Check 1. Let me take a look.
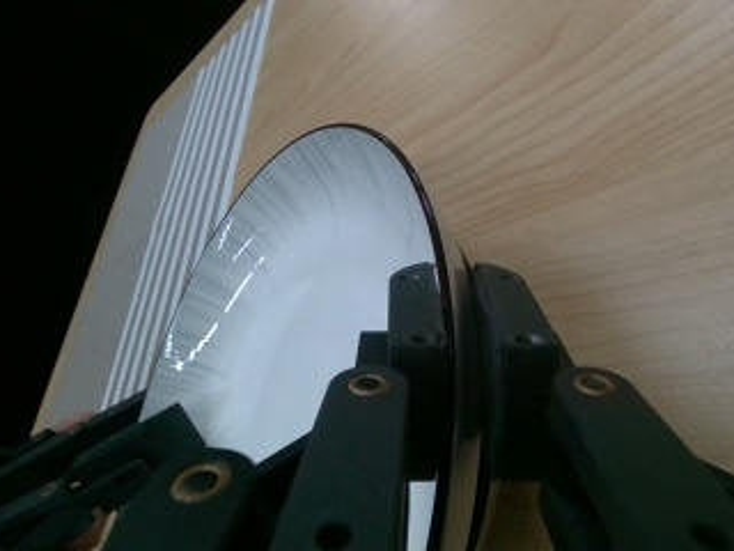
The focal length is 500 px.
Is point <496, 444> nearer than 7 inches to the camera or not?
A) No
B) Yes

B)

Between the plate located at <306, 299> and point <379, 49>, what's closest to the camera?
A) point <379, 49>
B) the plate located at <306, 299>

B)

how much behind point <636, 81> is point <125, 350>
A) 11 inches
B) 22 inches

A)

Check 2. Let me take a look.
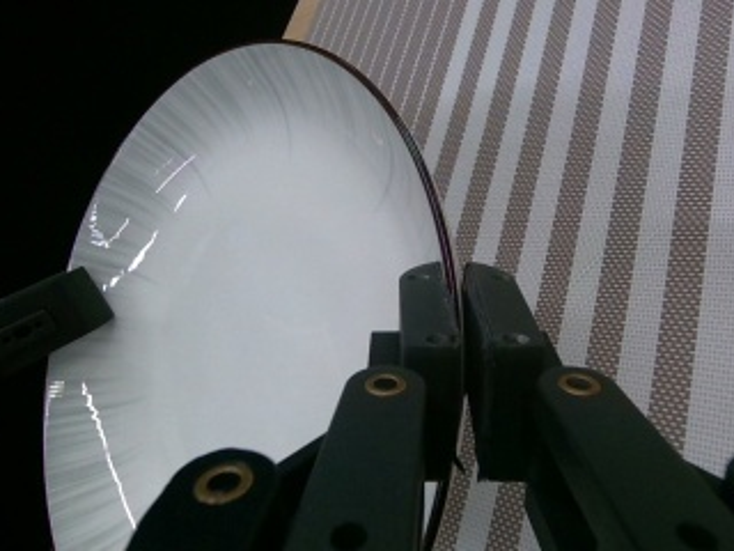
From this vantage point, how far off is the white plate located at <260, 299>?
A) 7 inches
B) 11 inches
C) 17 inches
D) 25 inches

A)

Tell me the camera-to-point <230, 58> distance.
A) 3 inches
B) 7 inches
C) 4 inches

B)

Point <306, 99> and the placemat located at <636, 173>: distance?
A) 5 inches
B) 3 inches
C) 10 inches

A)

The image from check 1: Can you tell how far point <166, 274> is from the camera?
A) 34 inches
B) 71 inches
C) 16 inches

C)

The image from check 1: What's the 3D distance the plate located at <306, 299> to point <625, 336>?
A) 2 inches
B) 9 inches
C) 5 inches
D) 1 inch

C)

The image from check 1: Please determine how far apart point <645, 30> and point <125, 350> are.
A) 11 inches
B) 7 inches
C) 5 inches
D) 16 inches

D)

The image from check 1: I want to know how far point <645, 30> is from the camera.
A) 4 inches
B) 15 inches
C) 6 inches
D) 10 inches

C)

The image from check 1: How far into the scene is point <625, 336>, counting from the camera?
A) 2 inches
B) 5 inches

B)

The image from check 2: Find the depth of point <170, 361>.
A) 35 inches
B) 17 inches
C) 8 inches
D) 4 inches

C)

